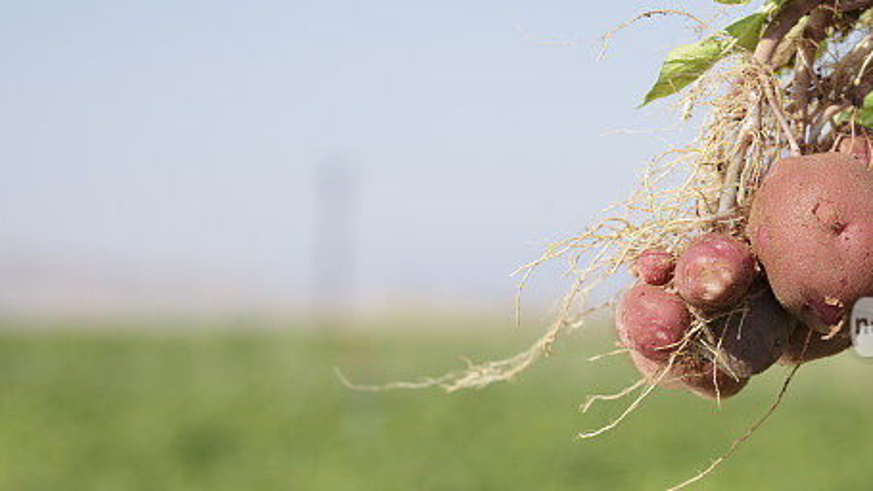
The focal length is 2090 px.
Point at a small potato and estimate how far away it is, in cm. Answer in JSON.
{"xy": [829, 238], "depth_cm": 72.7}
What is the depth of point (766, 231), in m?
0.748
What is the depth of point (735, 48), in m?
0.766
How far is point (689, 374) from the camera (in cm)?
77.4
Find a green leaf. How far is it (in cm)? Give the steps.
Location: (703, 56)
Edges: (643, 98), (762, 18)
Span in pixels = sqrt((762 - 643)^2 + (98 - 18)^2) = 143 px
Actual span ≈ 5.2 cm
Distance = focal length * actual span / span in pixels = 2090 * 5.2 / 143 = 76.0 cm
